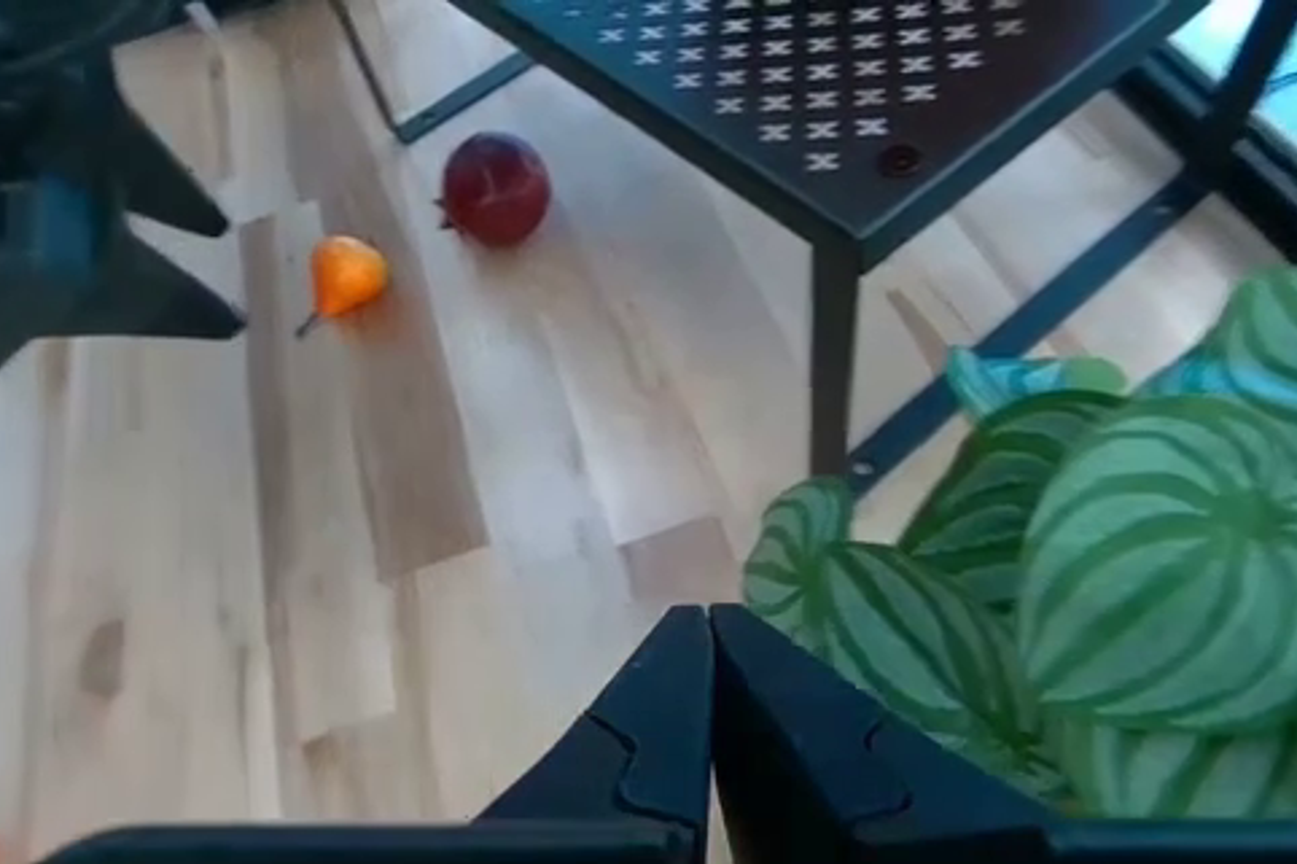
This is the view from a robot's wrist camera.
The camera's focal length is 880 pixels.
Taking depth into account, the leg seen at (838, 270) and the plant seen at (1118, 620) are 9.7 cm apart.
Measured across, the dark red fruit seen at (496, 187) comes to 4.4 cm.
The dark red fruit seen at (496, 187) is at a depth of 37.6 cm.
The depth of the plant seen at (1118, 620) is 15.2 cm.
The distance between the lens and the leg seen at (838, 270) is 20.3 cm.
